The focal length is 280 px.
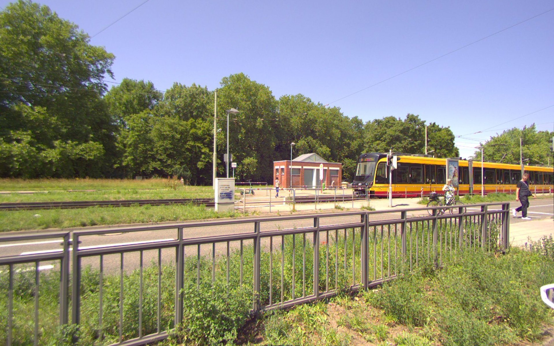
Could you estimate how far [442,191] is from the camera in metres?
12.8

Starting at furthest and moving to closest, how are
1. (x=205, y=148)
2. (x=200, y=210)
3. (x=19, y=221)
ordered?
(x=205, y=148)
(x=200, y=210)
(x=19, y=221)

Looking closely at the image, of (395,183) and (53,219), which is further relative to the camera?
(395,183)

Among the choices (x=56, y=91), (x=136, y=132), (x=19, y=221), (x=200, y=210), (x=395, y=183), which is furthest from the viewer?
(x=136, y=132)

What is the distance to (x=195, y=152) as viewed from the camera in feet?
173

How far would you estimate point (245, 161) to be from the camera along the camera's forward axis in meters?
52.7

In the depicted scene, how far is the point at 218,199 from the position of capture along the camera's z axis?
1152cm

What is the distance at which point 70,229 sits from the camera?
27.9 ft

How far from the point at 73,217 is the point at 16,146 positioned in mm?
30307

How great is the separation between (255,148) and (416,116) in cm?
3648

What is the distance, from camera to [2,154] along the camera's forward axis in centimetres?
2931

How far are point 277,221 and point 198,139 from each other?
4384 cm

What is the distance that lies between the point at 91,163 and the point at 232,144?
23139 millimetres

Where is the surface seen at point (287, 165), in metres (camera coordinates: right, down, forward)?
(1.01, -1.10, 32.90)

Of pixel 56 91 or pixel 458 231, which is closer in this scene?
pixel 458 231

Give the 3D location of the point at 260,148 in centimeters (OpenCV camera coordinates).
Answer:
(-393, -529, 5987)

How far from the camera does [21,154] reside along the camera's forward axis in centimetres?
3037

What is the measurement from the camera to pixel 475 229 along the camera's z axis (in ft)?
16.3

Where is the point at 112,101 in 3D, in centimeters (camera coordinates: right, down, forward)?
(-3809, -1620, 6473)

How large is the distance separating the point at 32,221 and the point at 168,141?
139 feet

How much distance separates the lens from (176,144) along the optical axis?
164 ft

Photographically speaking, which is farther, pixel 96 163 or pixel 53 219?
pixel 96 163

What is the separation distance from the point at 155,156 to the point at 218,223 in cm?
4334
